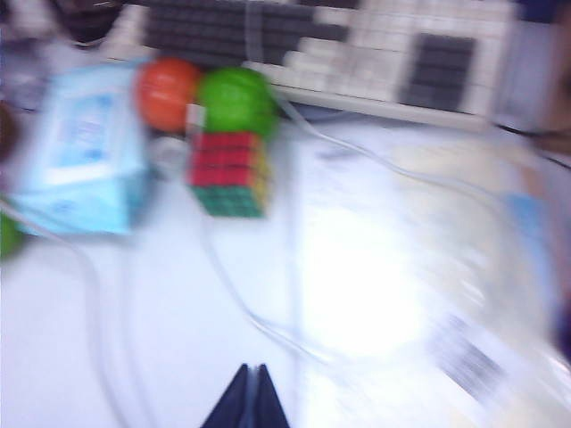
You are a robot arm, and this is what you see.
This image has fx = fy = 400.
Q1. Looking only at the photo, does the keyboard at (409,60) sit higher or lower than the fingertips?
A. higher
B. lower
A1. A. higher

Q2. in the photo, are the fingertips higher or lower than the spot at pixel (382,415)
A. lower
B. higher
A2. B. higher

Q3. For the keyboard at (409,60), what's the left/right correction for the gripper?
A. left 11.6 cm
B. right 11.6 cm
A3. B. right 11.6 cm

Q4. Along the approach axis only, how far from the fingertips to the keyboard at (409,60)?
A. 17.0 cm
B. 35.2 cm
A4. B. 35.2 cm

